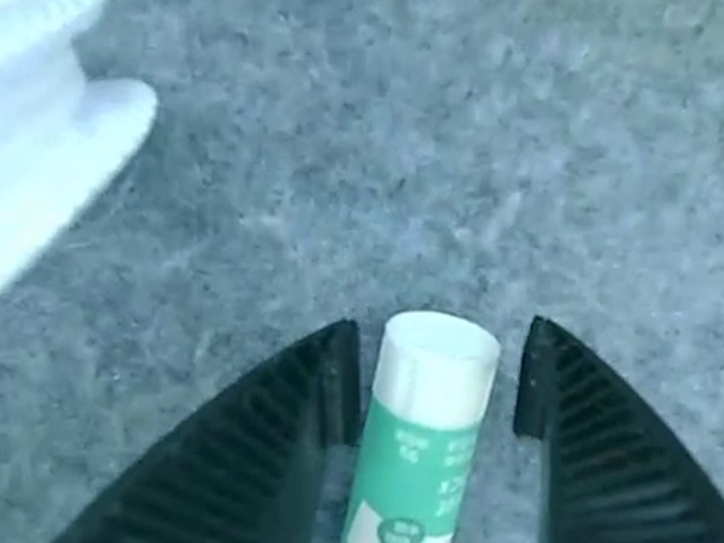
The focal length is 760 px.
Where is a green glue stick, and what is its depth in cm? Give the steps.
Position in the image: (421, 472)
Edges: (359, 454), (466, 477)
Size in pixels = √((466 − 359)² + (477 − 454)²) = 109 px
Real size ≈ 1.9 cm
Distance = focal length × real size / size in pixels = 760 × 1.9 / 109 = 13.2 cm
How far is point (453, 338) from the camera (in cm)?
12.8
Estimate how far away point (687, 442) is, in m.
0.14
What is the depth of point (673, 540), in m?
0.08
